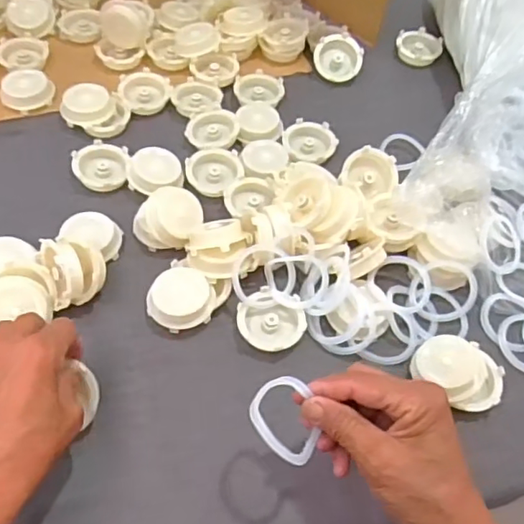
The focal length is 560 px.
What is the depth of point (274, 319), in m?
0.479
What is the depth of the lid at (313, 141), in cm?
61.7
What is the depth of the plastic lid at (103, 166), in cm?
57.6
